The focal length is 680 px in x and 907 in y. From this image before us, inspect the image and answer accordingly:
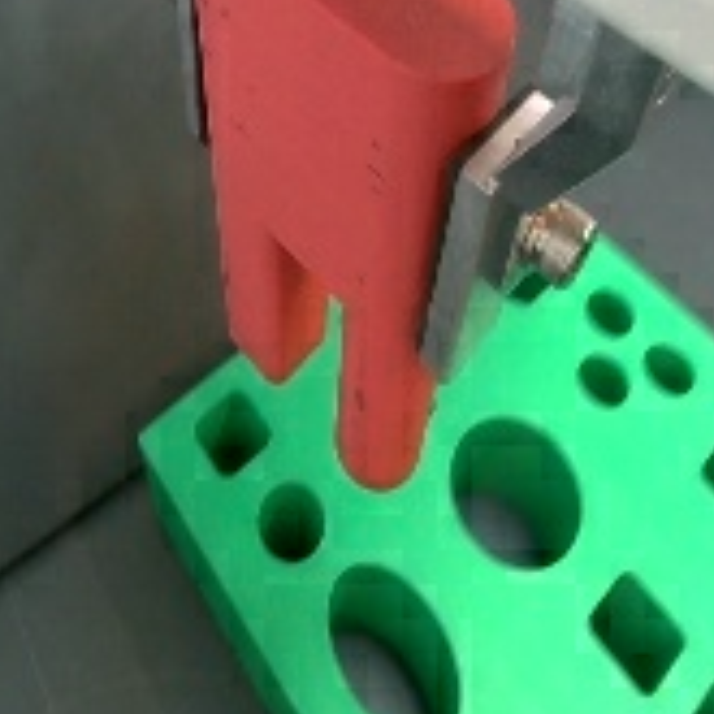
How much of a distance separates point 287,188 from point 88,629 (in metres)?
0.21

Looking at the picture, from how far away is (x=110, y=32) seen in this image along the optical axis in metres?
0.29

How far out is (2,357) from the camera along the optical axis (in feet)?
0.92

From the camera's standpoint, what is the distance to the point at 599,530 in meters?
0.28

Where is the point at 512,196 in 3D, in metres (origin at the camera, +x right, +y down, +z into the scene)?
(0.023, -0.018, 0.102)

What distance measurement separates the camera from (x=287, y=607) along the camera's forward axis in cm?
24.9

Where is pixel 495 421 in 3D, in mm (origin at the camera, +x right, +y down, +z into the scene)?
(59, 21, 299)

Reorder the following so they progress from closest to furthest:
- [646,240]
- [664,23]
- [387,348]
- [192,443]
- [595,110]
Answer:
[664,23] → [595,110] → [387,348] → [192,443] → [646,240]

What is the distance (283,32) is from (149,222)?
212 mm

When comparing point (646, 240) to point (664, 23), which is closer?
point (664, 23)

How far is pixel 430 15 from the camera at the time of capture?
4.20 inches

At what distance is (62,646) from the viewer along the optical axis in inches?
11.08

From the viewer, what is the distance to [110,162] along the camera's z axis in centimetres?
29.8

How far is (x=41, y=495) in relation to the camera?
11.60 inches

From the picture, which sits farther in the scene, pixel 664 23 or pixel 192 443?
pixel 192 443

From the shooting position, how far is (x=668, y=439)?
30.0 cm

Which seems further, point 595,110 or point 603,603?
point 603,603

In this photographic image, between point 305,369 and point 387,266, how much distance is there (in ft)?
0.57

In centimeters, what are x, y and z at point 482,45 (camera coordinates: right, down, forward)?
(1.9, -3.5, 10.5)

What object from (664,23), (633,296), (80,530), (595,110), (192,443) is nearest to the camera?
(664,23)

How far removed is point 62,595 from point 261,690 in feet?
0.32

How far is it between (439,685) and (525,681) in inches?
1.47
